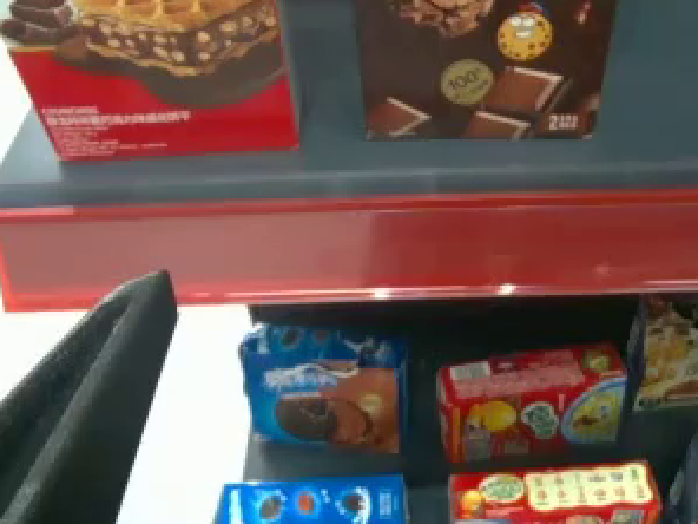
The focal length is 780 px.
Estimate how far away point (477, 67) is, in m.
0.282
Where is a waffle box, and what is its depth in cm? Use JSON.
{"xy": [142, 22], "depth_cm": 26.4}
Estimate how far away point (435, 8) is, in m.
0.267
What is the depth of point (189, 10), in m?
0.261
